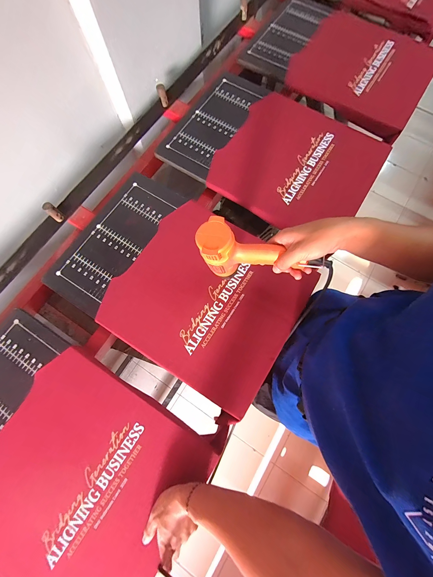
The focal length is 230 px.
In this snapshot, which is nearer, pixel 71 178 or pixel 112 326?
pixel 112 326

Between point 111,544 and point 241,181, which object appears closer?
point 111,544

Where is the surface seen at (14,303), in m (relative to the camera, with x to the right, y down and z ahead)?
(-0.572, 0.043, 0.654)

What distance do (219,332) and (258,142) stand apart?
23.25 inches

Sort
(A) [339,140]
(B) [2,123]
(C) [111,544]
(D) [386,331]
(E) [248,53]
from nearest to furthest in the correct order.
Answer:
(D) [386,331], (C) [111,544], (B) [2,123], (A) [339,140], (E) [248,53]

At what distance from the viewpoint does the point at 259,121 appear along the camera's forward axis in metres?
0.727

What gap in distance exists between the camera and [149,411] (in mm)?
507

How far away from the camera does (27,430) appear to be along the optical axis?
0.516 m

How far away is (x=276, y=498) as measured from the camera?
1.164 m

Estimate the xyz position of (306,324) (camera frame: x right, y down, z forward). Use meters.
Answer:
(0.204, 0.082, 0.524)

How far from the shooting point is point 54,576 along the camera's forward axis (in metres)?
0.439

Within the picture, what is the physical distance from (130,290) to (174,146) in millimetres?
463

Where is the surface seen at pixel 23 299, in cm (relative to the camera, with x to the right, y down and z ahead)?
(-55.5, 3.2, 66.6)

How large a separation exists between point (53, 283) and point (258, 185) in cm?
61.2

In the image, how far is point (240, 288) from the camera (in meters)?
0.583

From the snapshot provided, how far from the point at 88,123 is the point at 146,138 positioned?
0.179 m

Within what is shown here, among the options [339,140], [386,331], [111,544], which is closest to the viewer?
[386,331]

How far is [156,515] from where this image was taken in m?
0.430

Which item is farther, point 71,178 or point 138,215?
point 71,178

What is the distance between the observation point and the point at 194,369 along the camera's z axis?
534 mm

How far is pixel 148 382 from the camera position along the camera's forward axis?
1351 millimetres

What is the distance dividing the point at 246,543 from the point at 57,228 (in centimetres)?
78.2

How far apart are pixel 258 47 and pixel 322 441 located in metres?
1.179
